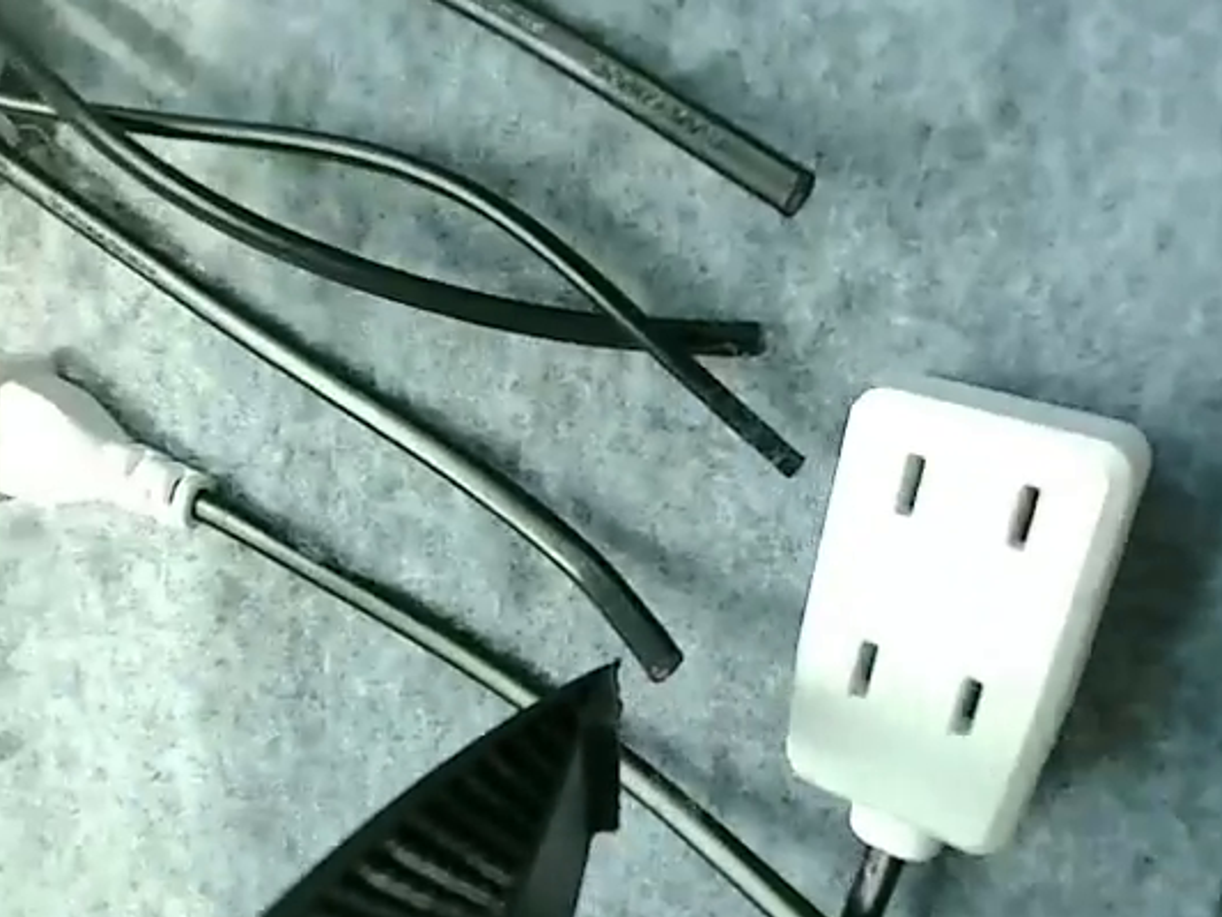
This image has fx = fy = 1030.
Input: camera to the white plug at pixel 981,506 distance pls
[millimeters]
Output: Around 102 mm.
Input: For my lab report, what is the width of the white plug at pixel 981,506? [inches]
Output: Around 1.1 in.
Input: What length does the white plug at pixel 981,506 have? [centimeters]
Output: Around 5.4 cm.
